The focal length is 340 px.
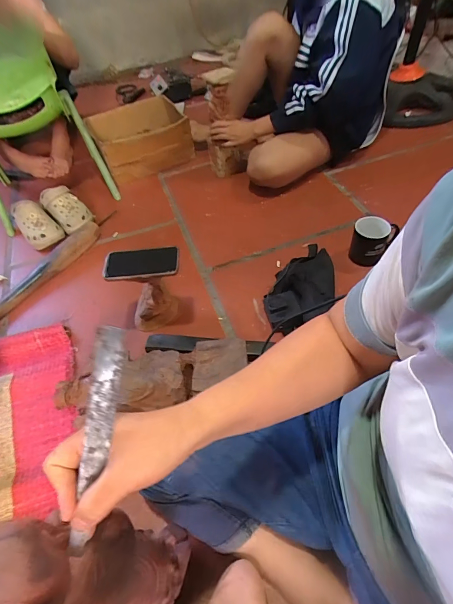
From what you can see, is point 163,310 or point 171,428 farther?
point 163,310

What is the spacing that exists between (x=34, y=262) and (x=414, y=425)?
102.8cm

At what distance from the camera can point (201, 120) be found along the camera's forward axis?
1.491 metres

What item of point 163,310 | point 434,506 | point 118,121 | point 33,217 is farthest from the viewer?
point 118,121

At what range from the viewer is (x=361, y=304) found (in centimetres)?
30.4

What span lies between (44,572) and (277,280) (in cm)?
68.4

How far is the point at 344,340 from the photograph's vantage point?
13.48 inches

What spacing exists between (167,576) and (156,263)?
47.7cm

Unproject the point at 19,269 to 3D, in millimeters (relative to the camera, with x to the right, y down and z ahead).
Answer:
(-578, -91, 959)

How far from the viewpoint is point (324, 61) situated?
849mm

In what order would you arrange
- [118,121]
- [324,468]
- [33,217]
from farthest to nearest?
[118,121], [33,217], [324,468]

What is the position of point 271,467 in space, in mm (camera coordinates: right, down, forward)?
(60, 221, 458)

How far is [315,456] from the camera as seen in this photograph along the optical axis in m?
0.453

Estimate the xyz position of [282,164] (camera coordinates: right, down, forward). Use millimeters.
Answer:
(165, -402, 1004)

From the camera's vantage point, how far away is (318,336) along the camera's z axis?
35.0 centimetres

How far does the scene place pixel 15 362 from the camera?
2.534 feet

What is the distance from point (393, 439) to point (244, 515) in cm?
31.0

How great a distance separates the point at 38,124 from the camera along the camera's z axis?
944 millimetres

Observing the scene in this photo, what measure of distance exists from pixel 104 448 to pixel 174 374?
36.6 centimetres

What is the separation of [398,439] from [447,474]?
0.124 feet

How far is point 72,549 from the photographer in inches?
10.27

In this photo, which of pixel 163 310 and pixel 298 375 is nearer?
pixel 298 375

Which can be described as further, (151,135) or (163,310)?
(151,135)
